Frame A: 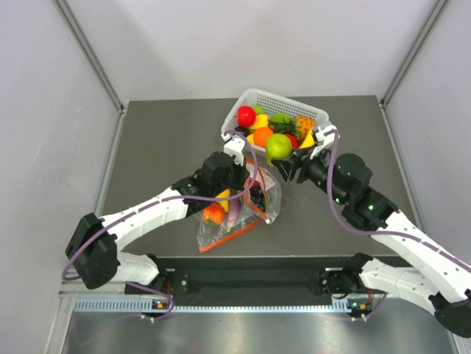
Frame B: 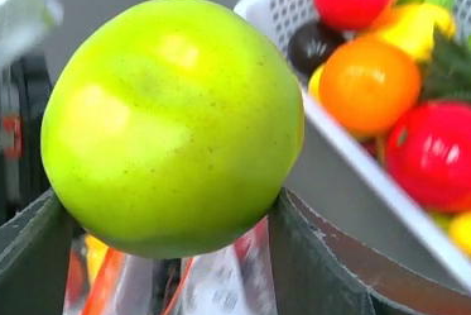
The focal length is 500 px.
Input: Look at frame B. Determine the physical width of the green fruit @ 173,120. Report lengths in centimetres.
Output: 6.4cm
